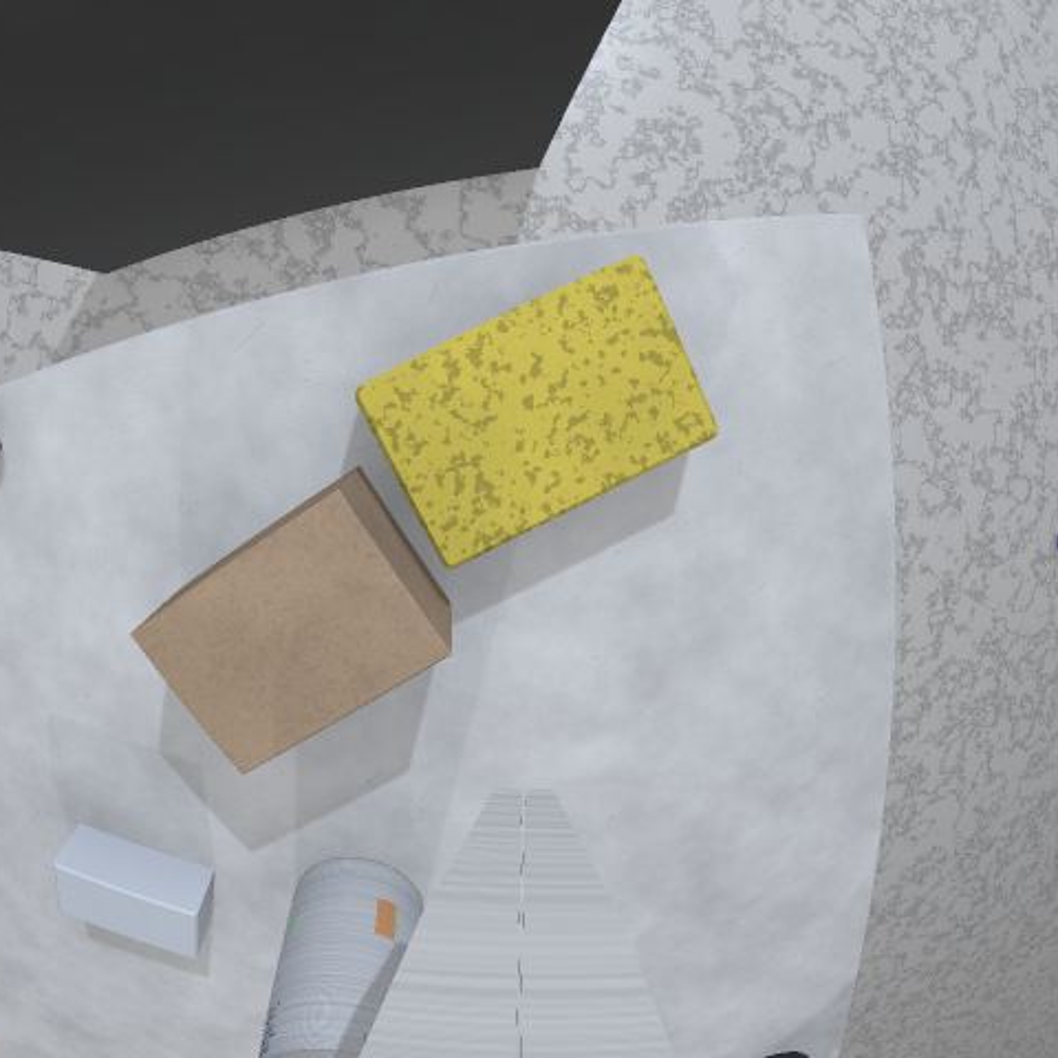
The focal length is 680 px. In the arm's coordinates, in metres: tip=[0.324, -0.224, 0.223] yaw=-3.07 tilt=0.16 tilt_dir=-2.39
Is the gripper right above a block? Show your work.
Block: pixel (135, 891)
Spot straight below the gripper: (487, 606)
Gap right in the picture ≈ -0.172 m
Gap up in the picture ≈ -0.134 m
Picture right, in the arm's axes = (cos(yaw), sin(yaw)) = (cos(-3.07), sin(-3.07)) = (-0.997, -0.072)
Picture up, in the arm's axes = (-sin(yaw), cos(yaw)) = (0.072, -0.997)
Move = gap right · picture right + gap up · picture up = -0.172 · (-0.997, -0.072) + (-0.134) · (0.072, -0.997) = (0.162, 0.146) m
Target = tip + move = (0.324, -0.224) + (0.162, 0.146) = (0.486, -0.078) m
Length of the move = √(0.162² + 0.146²) = 0.218 m
Lined up (within 0.02 m)? 0.218 ≥ 0.02, so no
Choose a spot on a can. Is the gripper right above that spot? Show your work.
Can: pixel (338, 957)
Spot straight below the gripper: (487, 606)
Gap right in the picture ≈ -0.066 m
Gap up in the picture ≈ -0.128 m
Picture right, in the arm's axes = (cos(yaw), sin(yaw)) = (cos(-3.07), sin(-3.07)) = (-0.997, -0.072)
Picture up, in the arm's axes = (-sin(yaw), cos(yaw)) = (0.072, -0.997)
Move = gap right · picture right + gap up · picture up = -0.066 · (-0.997, -0.072) + (-0.128) · (0.072, -0.997) = (0.057, 0.132) m
Target = tip + move = (0.324, -0.224) + (0.057, 0.132) = (0.381, -0.092) m
Length of the move = √(0.057² + 0.132²) = 0.144 m
Lined up (within 0.02 m)? 0.144 ≥ 0.02, so no
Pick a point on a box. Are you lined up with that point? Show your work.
Box: pixel (300, 624)
Spot straight below the gripper: (487, 606)
Gap right in the picture ≈ -0.064 m
Gap up in the picture ≈ 0.013 m (measured in the arm's xy plane; from this camera angle, the point appears below the landing spot)
Picture right, in the arm's axes = (cos(yaw), sin(yaw)) = (cos(-3.07), sin(-3.07)) = (-0.997, -0.072)
Picture up, in the arm's axes = (-sin(yaw), cos(yaw)) = (0.072, -0.997)
Move = gap right · picture right + gap up · picture up = -0.064 · (-0.997, -0.072) + 0.013 · (0.072, -0.997) = (0.065, -0.008) m
Target = tip + move = (0.324, -0.224) + (0.065, -0.008) = (0.389, -0.232) m
Length of the move = √(0.065² + (-0.008)²) = 0.065 m
Lined up (within 0.02 m)? 0.065 ≥ 0.02, so no
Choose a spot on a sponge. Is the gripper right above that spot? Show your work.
Sponge: pixel (538, 411)
Spot straight below the gripper: (487, 606)
Gap right in the picture ≈ 0.016 m
Gap up in the picture ≈ 0.080 m
Picture right, in the arm's axes = (cos(yaw), sin(yaw)) = (cos(-3.07), sin(-3.07)) = (-0.997, -0.072)
Picture up, in the arm's axes = (-sin(yaw), cos(yaw)) = (0.072, -0.997)
Move = gap right · picture right + gap up · picture up = 0.016 · (-0.997, -0.072) + 0.080 · (0.072, -0.997) = (-0.010, -0.081) m
Target = tip + move = (0.324, -0.224) + (-0.010, -0.081) = (0.314, -0.305) m
Length of the move = √((-0.010)² + (-0.081)²) = 0.082 m
Lined up (within 0.02 m)? 0.082 ≥ 0.02, so no
